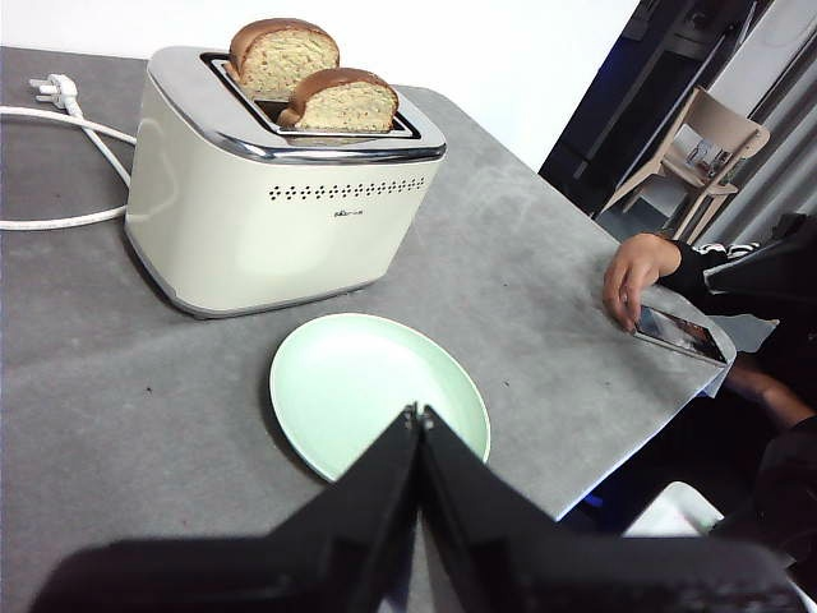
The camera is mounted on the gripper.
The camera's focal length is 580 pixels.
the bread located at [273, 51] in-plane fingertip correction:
116 millimeters to the left; 101 millimeters up
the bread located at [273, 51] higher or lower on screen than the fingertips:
Higher
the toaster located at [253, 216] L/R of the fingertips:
Left
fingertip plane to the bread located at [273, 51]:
399 millimeters
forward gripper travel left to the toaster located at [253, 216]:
316 millimeters
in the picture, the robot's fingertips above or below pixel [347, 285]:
Below
